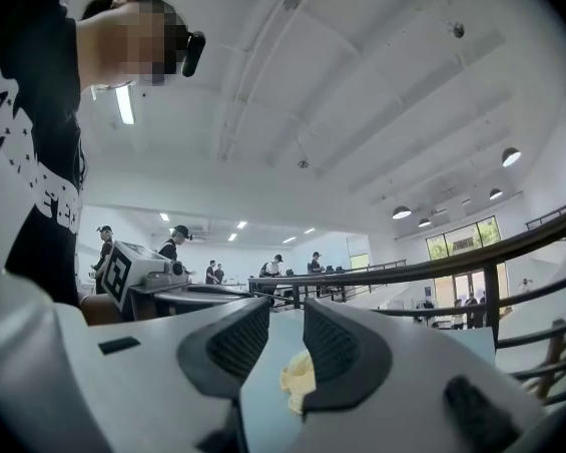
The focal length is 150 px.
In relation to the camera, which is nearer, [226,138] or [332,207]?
[226,138]

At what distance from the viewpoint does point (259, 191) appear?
363.7cm

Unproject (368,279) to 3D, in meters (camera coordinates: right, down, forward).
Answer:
(0.483, 0.299, 0.771)

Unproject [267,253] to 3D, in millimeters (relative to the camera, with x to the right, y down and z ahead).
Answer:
(-705, 1250, 7040)

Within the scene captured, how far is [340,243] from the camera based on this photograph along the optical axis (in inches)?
231.41

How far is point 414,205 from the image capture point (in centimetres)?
559.5

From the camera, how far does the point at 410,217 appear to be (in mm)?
5772

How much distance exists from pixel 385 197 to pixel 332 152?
9.393 feet

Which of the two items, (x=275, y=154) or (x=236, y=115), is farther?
(x=275, y=154)

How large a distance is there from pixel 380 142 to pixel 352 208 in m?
2.576

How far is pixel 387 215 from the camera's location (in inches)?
246.08

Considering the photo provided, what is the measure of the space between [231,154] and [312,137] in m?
1.952

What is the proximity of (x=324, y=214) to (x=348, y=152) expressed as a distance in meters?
1.912

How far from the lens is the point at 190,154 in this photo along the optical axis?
296.0 centimetres

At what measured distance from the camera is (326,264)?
600.2 centimetres

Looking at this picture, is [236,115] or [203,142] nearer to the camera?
[236,115]

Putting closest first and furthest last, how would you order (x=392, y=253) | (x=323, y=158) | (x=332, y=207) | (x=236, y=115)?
(x=236, y=115) → (x=323, y=158) → (x=332, y=207) → (x=392, y=253)

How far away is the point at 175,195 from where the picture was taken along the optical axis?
264.4 cm

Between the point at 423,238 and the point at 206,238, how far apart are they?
9.898 meters

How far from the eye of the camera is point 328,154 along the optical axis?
3.824 m

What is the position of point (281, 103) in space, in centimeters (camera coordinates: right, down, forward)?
(-2.2, -225.5, 234.4)

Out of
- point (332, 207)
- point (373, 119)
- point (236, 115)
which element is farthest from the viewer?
point (332, 207)

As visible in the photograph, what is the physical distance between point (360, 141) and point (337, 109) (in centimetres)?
108.7
